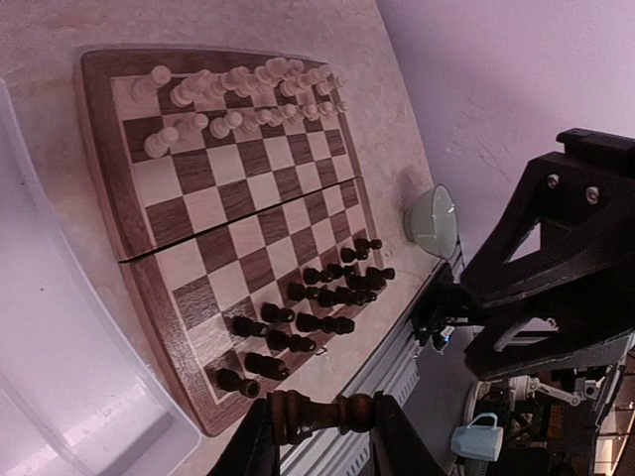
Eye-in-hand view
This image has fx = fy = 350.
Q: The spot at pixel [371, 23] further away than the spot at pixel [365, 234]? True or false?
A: True
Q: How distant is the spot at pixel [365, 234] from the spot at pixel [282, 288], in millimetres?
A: 146
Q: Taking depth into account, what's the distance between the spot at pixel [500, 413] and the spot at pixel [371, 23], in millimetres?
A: 921
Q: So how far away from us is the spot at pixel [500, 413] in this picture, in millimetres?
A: 723
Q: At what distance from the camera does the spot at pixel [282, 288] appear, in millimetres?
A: 296
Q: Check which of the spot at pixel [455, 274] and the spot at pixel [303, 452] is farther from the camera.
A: spot at pixel [455, 274]
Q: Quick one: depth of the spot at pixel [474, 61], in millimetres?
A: 595
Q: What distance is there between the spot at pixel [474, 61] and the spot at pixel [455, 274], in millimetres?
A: 454
